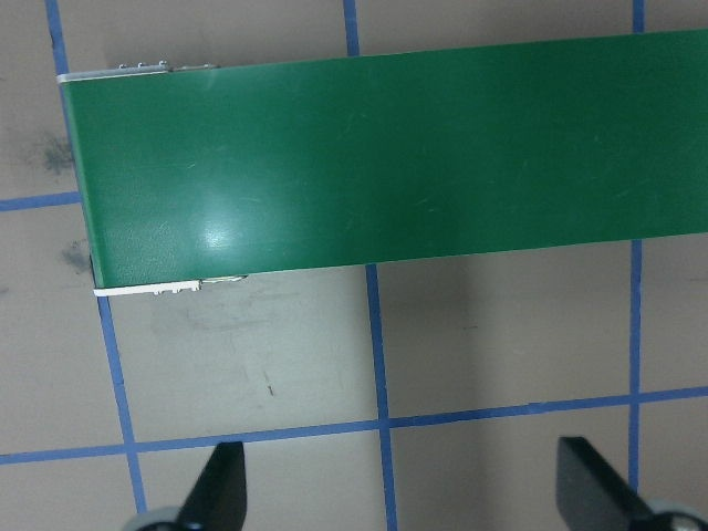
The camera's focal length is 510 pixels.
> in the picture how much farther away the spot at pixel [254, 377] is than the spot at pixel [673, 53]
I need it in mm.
102 mm
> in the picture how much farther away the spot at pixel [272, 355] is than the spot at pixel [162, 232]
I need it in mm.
90 mm
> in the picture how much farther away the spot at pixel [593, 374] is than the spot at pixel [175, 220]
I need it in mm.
103 mm
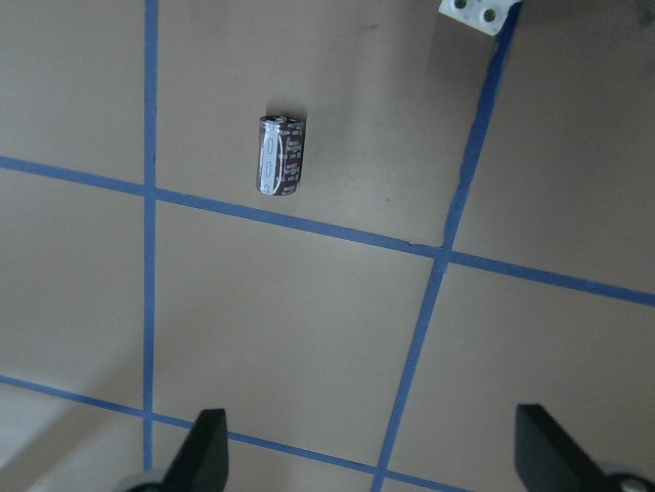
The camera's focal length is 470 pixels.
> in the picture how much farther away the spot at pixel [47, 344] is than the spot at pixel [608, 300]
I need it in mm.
104 mm
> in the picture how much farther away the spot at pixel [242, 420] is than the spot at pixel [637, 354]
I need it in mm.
90 mm
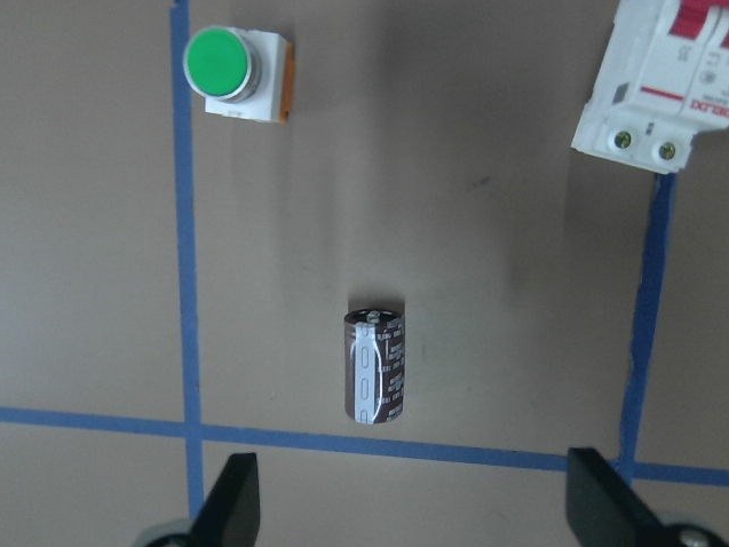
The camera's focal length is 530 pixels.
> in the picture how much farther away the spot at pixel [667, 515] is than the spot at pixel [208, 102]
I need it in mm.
49 mm
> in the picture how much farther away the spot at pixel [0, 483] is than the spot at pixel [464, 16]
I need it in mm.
87 mm
